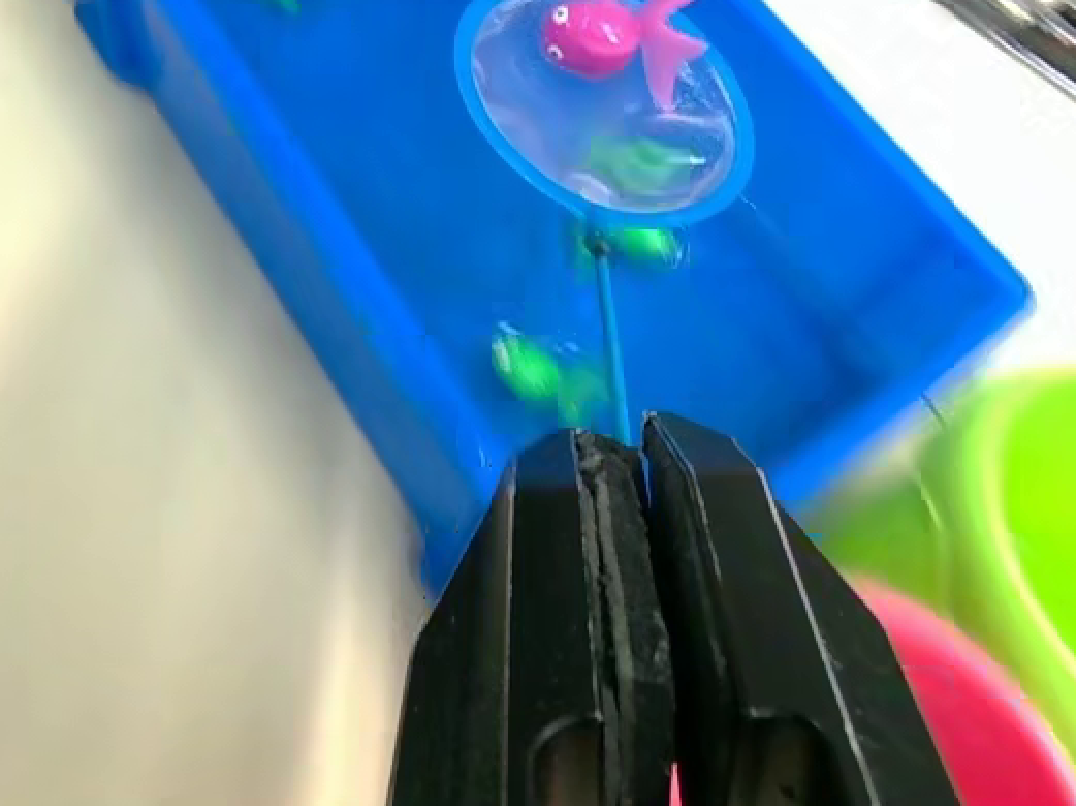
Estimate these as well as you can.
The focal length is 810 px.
Query: With image rows numbered from the top starting at zero, is the row number of the tiny green toy fish at column 643, row 166 smaller than that of the pink fish at column 595, row 36?
Result: No
Query: Scanning the photo from top to bottom, which of the tiny green toy fish at column 643, row 166 or the pink fish at column 595, row 36 would you reach last?
Result: The tiny green toy fish
